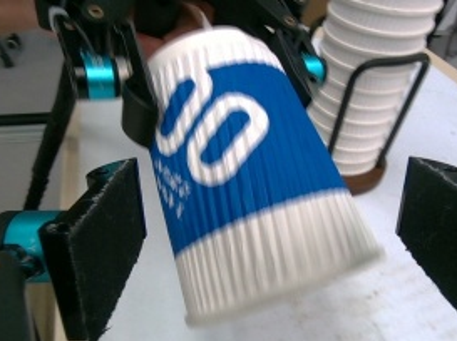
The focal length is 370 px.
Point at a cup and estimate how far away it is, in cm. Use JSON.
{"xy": [268, 233], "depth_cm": 10.0}
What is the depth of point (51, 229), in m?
0.070
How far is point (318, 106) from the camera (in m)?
0.308
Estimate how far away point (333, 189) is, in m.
0.110
